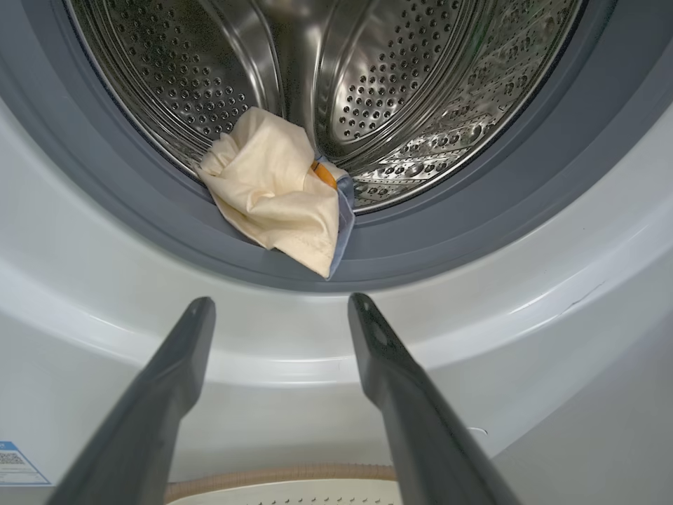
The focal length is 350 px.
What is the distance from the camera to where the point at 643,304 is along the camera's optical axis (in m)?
0.248

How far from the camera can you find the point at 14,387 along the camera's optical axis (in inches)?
6.31

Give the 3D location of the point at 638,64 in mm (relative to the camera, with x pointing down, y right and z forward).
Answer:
(-86, 139, 168)

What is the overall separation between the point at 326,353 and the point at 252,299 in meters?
0.073

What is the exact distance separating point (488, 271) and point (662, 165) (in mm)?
98

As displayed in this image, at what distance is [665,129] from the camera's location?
17.3 centimetres

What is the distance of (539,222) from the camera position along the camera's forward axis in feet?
0.661

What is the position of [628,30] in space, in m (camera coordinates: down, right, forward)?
(-0.106, 0.139, 0.173)

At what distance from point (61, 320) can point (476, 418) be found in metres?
0.321

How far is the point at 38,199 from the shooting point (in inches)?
4.73

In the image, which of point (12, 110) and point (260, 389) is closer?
point (12, 110)

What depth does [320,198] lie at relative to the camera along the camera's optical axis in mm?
187

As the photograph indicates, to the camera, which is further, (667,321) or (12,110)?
(667,321)

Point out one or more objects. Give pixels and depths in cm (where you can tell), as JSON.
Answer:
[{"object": "grey gasket", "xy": [123, 203], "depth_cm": 14.6}, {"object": "cream garment", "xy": [270, 189], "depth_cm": 21.3}, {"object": "perforated steel drum", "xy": [389, 85]}]

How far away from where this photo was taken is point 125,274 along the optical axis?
0.153m

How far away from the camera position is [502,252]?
0.689 feet

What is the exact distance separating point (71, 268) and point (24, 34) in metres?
0.094

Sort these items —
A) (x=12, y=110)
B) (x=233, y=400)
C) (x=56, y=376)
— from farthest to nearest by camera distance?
(x=233, y=400) → (x=56, y=376) → (x=12, y=110)
